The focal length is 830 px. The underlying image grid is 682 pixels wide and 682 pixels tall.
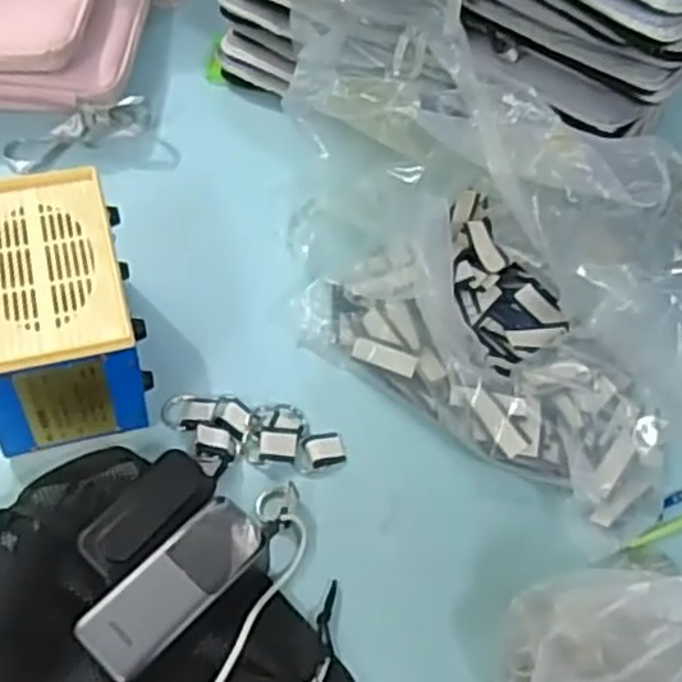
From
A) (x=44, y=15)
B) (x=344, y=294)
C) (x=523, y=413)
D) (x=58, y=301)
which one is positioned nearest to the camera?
(x=58, y=301)

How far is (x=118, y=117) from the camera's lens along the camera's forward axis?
33.90 inches

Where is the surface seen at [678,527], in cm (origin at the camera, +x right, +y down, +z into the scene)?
(26.4, 14.6, 65.5)

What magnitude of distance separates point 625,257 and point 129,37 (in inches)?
22.23

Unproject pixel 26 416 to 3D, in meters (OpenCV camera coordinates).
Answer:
(-0.225, 0.054, 0.590)

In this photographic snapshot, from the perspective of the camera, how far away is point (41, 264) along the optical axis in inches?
23.79

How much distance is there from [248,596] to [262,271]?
0.310m

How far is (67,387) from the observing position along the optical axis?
0.586 meters

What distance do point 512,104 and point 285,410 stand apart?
314mm

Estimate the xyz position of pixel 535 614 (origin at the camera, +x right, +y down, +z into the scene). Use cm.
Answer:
(13.2, 18.7, 57.0)

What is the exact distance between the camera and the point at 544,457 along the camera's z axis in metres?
0.648

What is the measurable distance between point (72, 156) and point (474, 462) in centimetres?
50.3

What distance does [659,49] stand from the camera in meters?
0.680

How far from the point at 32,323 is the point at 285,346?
0.746 ft

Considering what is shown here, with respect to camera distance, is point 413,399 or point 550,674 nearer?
point 550,674

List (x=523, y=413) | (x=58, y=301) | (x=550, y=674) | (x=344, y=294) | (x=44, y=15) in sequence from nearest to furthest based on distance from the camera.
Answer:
(x=550, y=674)
(x=58, y=301)
(x=523, y=413)
(x=344, y=294)
(x=44, y=15)

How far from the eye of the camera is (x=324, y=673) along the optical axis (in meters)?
0.548

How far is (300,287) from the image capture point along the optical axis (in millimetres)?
760

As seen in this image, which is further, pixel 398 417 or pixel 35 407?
pixel 398 417

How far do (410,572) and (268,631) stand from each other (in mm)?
118

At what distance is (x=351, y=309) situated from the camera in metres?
0.722

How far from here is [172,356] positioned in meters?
0.695

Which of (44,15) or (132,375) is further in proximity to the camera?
(44,15)
